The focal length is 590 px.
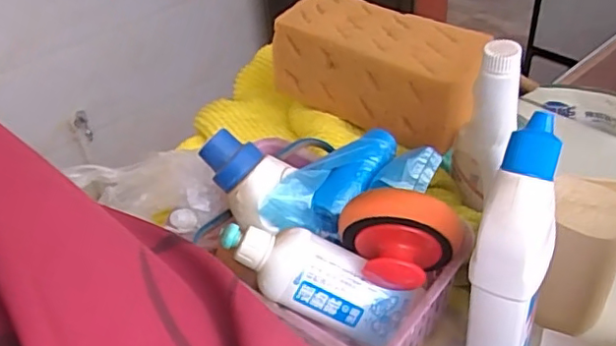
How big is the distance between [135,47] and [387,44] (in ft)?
5.241

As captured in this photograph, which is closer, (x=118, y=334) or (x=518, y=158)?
(x=118, y=334)

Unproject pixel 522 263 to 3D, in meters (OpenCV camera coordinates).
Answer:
(0.130, 0.055, 0.351)

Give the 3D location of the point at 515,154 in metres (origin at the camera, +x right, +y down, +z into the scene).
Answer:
(0.121, -0.010, 0.341)

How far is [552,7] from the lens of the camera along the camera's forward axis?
4.910 feet

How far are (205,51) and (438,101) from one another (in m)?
1.554

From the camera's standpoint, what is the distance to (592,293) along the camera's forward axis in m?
0.473

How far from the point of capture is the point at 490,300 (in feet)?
1.255

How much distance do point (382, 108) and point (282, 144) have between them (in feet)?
0.378

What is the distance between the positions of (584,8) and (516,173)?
4.338 ft

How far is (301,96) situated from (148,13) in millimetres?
1453

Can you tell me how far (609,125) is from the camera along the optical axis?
2.024ft

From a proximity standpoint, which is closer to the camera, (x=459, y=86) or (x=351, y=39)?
(x=459, y=86)

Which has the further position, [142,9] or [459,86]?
[142,9]

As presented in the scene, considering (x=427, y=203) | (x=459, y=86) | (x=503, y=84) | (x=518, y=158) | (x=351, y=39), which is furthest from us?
(x=351, y=39)

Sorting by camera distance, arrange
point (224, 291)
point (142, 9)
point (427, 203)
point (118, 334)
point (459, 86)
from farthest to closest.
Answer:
point (142, 9) → point (459, 86) → point (427, 203) → point (224, 291) → point (118, 334)

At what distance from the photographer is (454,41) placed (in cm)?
60.7

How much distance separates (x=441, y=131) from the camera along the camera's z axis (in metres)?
0.588

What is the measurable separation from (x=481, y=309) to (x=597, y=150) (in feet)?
1.032

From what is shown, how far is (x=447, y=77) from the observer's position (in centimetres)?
54.6

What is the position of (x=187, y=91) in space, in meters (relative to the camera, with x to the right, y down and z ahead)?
(-0.405, -0.272, 2.026)

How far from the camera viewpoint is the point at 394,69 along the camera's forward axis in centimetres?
57.3

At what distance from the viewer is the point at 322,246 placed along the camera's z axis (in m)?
0.454
